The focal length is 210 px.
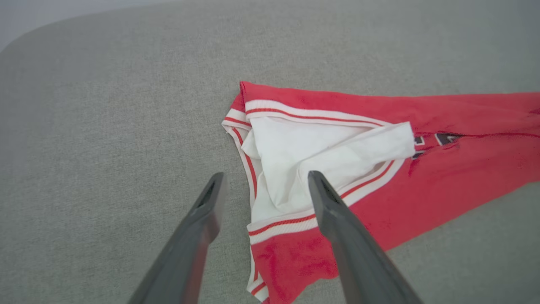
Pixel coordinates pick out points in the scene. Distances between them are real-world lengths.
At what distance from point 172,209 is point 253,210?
0.233 ft

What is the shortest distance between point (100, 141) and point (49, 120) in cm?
7.7

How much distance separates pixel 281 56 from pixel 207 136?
0.131 meters

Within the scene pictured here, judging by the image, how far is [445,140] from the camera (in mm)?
210

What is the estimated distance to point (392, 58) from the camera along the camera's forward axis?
248 mm

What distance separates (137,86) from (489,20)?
1.699 ft

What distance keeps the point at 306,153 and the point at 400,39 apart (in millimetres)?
217

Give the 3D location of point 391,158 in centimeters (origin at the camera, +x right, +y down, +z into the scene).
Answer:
(10.8, 1.2, 18.0)

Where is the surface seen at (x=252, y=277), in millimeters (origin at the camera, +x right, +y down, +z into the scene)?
(-13, 106, 163)

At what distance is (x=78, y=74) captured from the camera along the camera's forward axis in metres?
0.243

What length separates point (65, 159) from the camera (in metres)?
0.195

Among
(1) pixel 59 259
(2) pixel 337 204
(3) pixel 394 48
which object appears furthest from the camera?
(3) pixel 394 48

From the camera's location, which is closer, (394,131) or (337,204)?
(337,204)

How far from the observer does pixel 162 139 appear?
201 mm

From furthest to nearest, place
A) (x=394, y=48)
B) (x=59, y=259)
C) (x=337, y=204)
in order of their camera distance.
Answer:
(x=394, y=48) → (x=59, y=259) → (x=337, y=204)

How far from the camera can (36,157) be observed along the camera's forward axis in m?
0.196

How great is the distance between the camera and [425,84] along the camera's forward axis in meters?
0.234

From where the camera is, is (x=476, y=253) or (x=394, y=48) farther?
(x=394, y=48)

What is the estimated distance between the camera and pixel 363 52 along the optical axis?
0.251 m

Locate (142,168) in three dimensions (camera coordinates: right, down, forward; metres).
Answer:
(-0.116, 0.022, 0.190)

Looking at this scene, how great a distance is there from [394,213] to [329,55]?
0.187 meters

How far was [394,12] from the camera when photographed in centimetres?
28.8

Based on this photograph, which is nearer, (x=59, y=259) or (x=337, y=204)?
(x=337, y=204)
